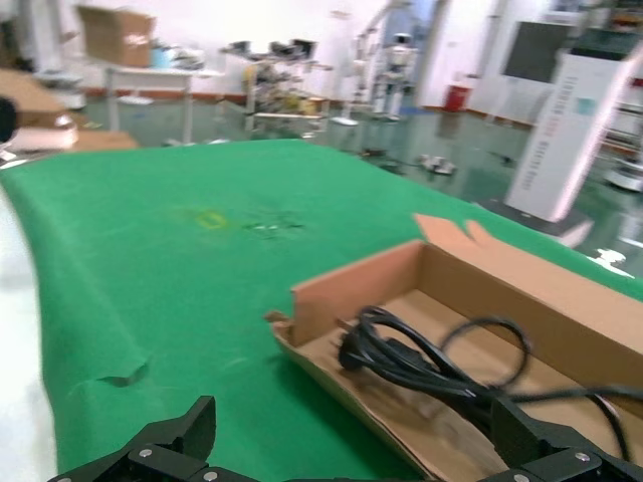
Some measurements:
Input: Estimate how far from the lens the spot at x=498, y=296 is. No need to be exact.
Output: 14 inches
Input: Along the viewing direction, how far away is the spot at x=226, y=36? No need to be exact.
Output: 178 inches
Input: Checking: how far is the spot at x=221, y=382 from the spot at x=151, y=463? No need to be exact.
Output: 7 inches
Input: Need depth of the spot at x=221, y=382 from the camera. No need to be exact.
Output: 11 inches
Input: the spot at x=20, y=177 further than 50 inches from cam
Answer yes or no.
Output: no
